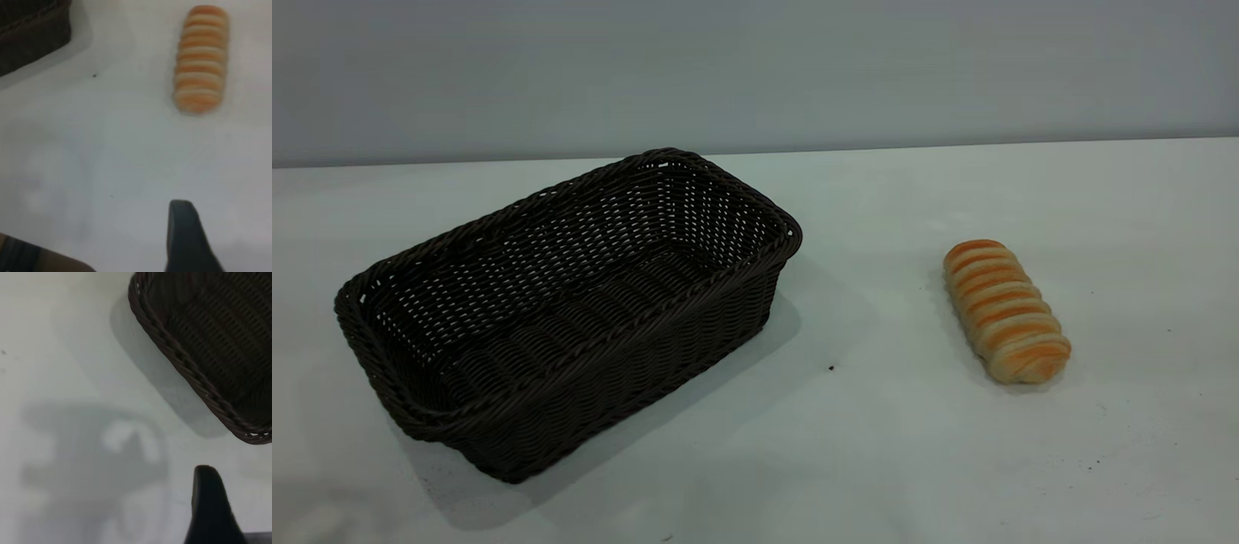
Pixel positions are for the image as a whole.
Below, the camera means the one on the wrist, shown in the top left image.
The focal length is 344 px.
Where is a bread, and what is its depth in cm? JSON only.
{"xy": [200, 59], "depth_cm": 42.7}
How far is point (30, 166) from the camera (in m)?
0.475
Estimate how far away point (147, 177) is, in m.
0.437
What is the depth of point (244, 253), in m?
0.390
